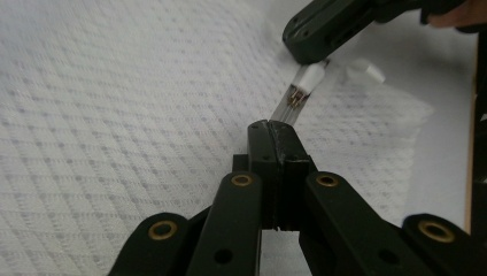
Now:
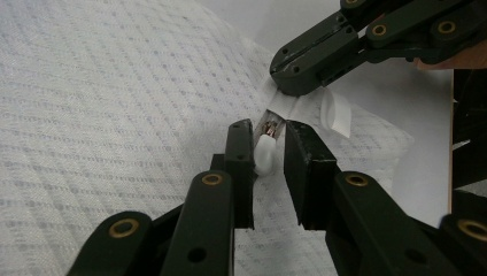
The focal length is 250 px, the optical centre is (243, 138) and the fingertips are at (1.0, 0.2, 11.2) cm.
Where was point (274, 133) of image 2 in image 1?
[297, 103]
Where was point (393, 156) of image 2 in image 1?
[414, 126]
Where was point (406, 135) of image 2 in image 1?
[424, 105]
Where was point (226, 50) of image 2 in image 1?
[253, 33]
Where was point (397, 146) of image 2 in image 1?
[417, 116]
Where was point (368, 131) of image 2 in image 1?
[387, 102]
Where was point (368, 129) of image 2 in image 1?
[387, 99]
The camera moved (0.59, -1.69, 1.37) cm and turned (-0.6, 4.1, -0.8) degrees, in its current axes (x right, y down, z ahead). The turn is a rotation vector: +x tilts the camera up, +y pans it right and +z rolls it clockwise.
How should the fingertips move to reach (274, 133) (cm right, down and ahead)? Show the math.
Same point in image 1: (297, 103)
Lens distortion: small
Without the rotation = (297, 103) rotated by (0.6, -4.1, 0.8) degrees = (279, 101)
Parallax in y = 101 - 133 = -32 px
Pixels from centre = 101 - 138 = -37 px
Depth = (focal length * move down - pixels from centre * move ahead) / parallax = (250 * (-1.69) - (-37) * 1.37) / (-32) = (-422.5 - (-50.69)) / (-32) = -371.81 / (-32) = 11.6 cm
Right of the camera = (x - centre x) * depth / focal length = (274 - 243) * 11.6 / 250 = 1.4 cm
Down from the camera = (y - centre y) * depth / focal length = (133 - 138) * 11.6 / 250 = -0.2 cm
Offset = (right, down, depth) - fingertips = (1.4, -0.2, 11.6) - (1.0, 0.2, 11.2) = (0.4, -0.4, 0.4) cm
If I closed now, would that point be between the fingertips? maybe
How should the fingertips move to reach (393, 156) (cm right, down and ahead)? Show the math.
Same point in image 1: (414, 126)
Lens distortion: small
Without the rotation = (414, 126) rotated by (0.6, -4.1, 0.8) degrees = (389, 126)
Parallax in y = 126 - 156 = -30 px
Pixels from centre = 126 - 138 = -12 px
Depth = (focal length * move down - pixels from centre * move ahead) / parallax = (250 * (-1.69) - (-12) * 1.37) / (-30) = (-422.5 - (-16.44)) / (-30) = -406.06 / (-30) = 13.5 cm
Right of the camera = (x - centre x) * depth / focal length = (393 - 243) * 13.5 / 250 = 8.1 cm
Down from the camera = (y - centre y) * depth / focal length = (156 - 138) * 13.5 / 250 = 1.0 cm
Offset = (right, down, depth) - fingertips = (8.1, 1.0, 13.5) - (1.0, 0.2, 11.2) = (7.1, 0.8, 2.3) cm
If I closed now, would that point be between the fingertips? no
